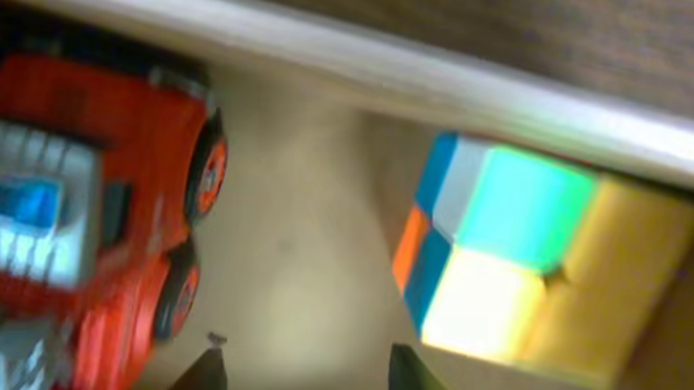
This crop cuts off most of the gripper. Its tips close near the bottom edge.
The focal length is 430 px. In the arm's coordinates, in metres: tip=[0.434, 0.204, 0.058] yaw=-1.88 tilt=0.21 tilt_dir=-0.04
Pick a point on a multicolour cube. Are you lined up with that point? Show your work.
Multicolour cube: at (509, 270)
Going straight down, the gripper lands at: (305, 272)
Gap right in the picture ≈ 0.050 m
Gap up in the picture ≈ 0.021 m
Picture right, in the arm's axes = (cos(yaw), sin(yaw)) = (cos(-1.88), sin(-1.88)) = (-0.304, -0.953)
Picture up, in the arm's axes = (-sin(yaw), cos(yaw)) = (0.953, -0.304)
Move = gap right × picture right + gap up × picture up = 0.050 × (-0.304, -0.953) + 0.021 × (0.953, -0.304) = (0.005, -0.054) m
New position = tip + move = (0.434, 0.204) + (0.005, -0.054) = (0.439, 0.150) m
Distance to move = √(0.005² + (-0.054)²) = 0.054 m
Lined up (within 0.02 m)? 0.054 ≥ 0.02, so no
